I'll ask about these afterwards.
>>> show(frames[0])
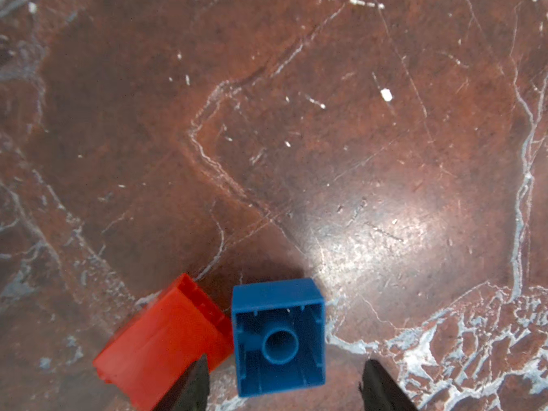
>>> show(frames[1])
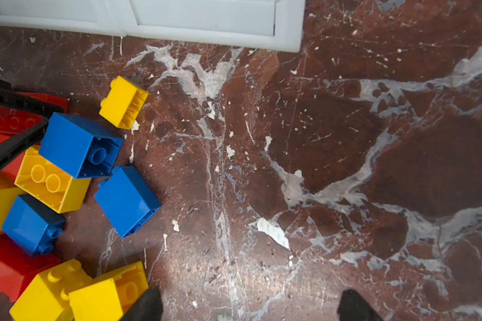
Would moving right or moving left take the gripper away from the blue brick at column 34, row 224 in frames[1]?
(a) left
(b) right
b
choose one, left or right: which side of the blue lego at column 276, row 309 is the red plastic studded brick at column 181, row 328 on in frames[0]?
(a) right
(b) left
b
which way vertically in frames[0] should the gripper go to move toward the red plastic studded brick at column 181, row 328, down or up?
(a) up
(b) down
a
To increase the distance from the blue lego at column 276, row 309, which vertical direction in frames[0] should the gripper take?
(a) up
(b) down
b
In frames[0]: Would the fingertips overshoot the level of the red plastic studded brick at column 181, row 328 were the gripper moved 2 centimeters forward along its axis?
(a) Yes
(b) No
a
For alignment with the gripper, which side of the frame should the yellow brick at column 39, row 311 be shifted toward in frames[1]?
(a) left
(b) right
b
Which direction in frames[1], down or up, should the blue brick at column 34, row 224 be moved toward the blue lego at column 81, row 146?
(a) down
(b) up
b
